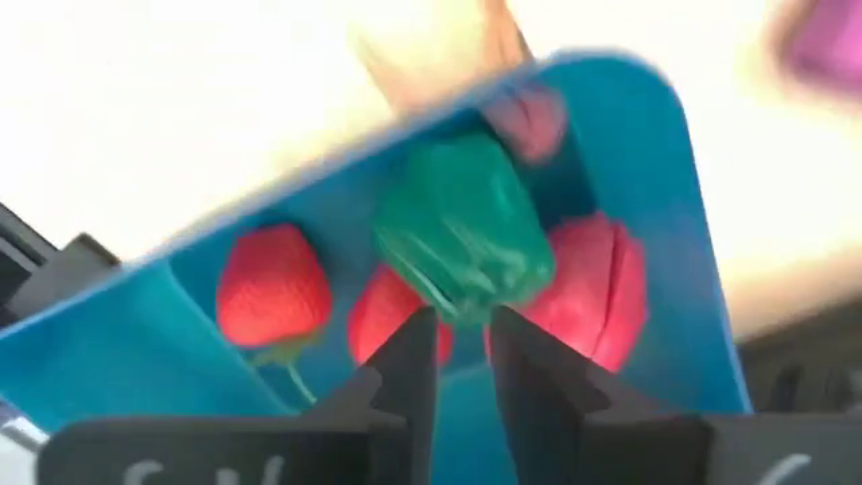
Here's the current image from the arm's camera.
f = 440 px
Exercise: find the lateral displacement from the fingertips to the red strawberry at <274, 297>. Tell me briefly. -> For the red strawberry at <274, 297>: 6.2 centimeters left.
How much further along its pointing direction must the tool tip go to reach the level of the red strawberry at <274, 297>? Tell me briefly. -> Around 3.5 centimeters forward.
